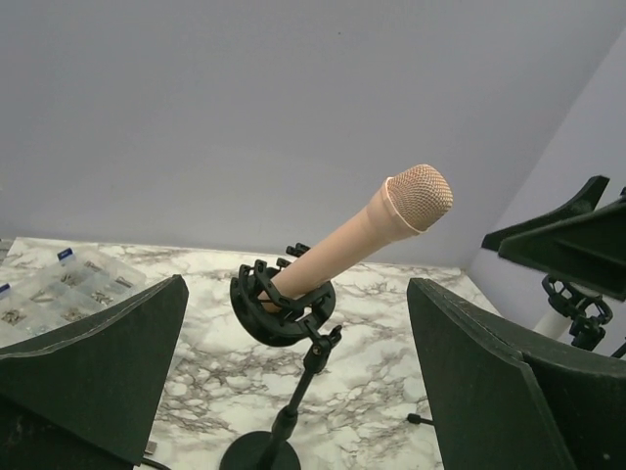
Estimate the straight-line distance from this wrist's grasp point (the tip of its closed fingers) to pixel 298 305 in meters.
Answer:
0.202

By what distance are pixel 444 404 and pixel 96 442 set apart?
9.0 centimetres

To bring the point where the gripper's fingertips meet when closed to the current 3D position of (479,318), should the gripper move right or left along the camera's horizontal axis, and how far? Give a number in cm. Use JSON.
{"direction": "right", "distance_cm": 4.9}

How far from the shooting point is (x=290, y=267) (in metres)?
0.345

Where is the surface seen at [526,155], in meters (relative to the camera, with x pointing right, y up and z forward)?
(0.539, 0.215, 0.970)

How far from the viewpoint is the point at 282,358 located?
67.2 cm

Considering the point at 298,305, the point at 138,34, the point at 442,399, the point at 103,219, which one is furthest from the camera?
the point at 103,219

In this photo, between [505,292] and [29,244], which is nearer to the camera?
[29,244]

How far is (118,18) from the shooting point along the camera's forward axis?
22.48 inches

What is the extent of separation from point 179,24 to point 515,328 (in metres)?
0.674

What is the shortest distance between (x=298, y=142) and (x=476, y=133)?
42.7 centimetres

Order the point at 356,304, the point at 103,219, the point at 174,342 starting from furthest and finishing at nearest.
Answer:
the point at 356,304
the point at 103,219
the point at 174,342

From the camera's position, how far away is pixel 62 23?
556mm

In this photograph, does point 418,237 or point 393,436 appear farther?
point 418,237

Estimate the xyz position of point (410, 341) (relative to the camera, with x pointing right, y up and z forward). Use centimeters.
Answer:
(20.2, -21.6, 81.3)

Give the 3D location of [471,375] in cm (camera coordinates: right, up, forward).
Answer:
(3.7, -3.2, 9.1)

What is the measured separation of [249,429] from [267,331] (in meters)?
0.289

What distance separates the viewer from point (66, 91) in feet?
1.994

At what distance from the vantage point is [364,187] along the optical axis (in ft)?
2.912

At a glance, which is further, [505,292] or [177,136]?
[505,292]

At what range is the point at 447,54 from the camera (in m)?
0.751

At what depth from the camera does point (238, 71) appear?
664 millimetres

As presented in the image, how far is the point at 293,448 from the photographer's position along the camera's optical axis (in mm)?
543

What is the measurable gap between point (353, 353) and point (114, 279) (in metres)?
0.461

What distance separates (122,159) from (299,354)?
1.579 feet

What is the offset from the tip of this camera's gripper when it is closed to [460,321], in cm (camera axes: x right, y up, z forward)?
(4.3, -0.2, -5.1)

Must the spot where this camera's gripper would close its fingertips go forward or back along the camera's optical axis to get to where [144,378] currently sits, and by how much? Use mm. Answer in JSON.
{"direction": "back", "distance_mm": 38}
